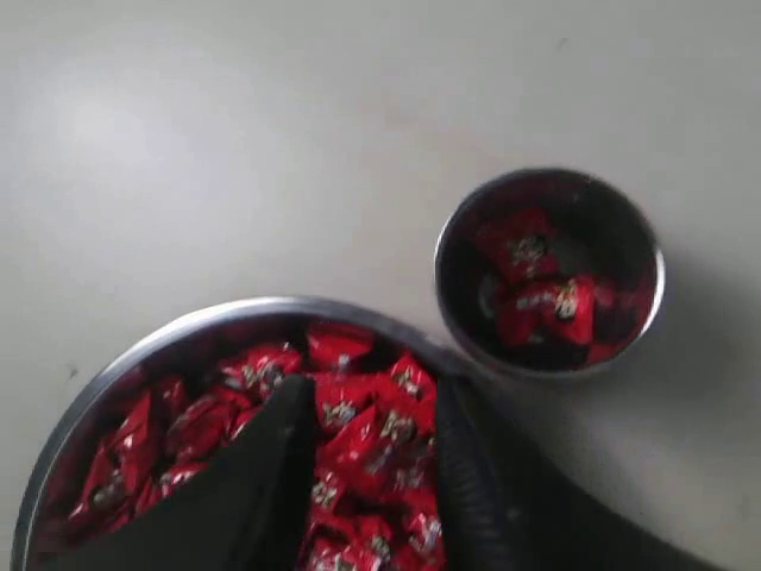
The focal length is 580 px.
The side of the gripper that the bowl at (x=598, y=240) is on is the right.
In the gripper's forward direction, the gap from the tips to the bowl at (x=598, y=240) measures 9.0 cm.
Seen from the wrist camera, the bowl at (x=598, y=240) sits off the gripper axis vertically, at 0.7 cm up.
